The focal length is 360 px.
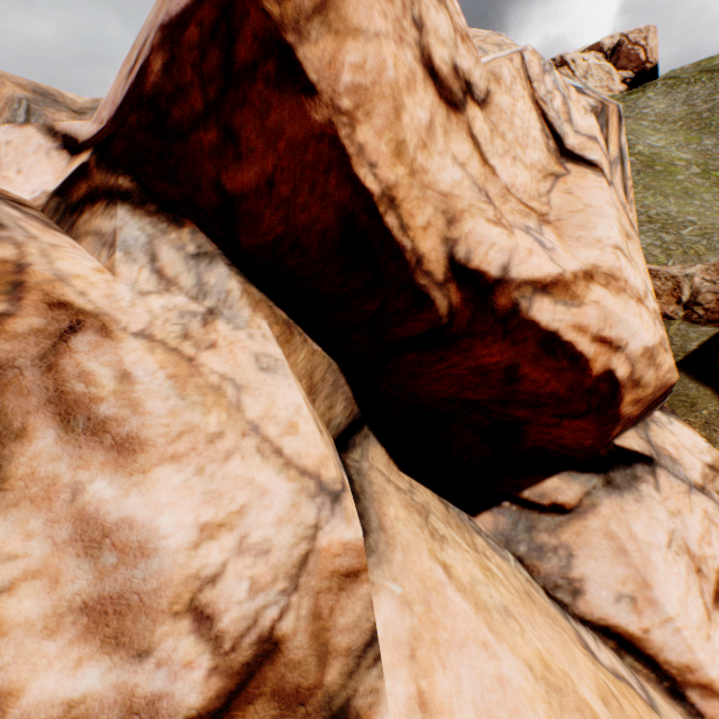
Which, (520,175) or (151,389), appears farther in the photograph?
(520,175)

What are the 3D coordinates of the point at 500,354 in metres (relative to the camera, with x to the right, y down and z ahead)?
(1.95, -0.07, 4.97)

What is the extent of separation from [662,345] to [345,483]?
557 centimetres

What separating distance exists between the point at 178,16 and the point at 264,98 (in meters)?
1.16

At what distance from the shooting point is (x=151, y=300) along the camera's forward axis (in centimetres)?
390

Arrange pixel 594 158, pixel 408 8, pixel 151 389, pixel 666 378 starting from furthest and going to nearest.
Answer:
pixel 594 158, pixel 666 378, pixel 408 8, pixel 151 389

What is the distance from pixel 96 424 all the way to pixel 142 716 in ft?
6.93

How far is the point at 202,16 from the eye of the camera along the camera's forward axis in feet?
11.3

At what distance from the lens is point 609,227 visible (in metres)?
6.08

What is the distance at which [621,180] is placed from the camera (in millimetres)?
10570

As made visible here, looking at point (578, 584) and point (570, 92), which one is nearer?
point (578, 584)

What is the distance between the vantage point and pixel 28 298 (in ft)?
10.2

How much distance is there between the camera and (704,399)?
44.8 feet

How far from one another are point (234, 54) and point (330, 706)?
583 cm

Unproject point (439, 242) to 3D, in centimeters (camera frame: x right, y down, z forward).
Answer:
(104, -152, 464)

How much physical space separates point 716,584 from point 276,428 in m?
7.34

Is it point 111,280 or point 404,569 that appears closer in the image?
point 111,280

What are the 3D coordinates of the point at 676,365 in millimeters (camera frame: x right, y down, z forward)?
(14028, 273, 15891)

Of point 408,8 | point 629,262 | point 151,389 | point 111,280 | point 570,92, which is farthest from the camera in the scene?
point 570,92

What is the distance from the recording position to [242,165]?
4141 millimetres

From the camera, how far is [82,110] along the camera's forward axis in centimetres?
1252

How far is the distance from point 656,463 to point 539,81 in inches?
314

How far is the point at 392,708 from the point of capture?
124 inches
